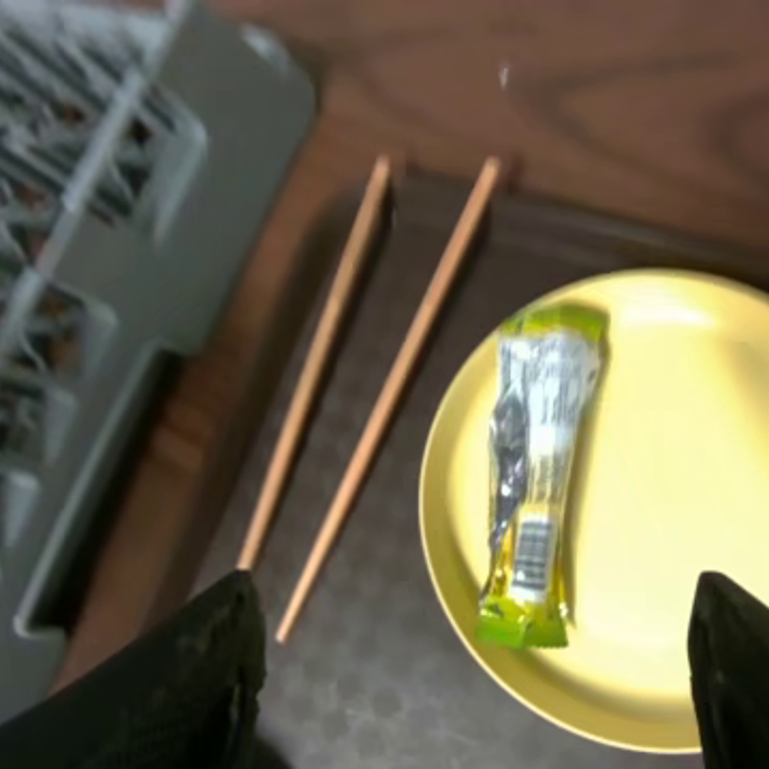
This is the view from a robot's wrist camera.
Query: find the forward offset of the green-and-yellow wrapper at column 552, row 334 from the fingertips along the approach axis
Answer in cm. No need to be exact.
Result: 20 cm
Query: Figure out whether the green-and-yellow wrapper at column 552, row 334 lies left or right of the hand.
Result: Right
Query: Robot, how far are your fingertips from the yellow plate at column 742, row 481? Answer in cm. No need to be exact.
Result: 21 cm
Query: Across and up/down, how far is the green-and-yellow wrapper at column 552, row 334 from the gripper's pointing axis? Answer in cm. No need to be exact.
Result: Right by 3 cm and down by 3 cm
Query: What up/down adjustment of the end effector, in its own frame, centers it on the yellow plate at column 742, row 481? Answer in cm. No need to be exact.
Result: Down by 8 cm
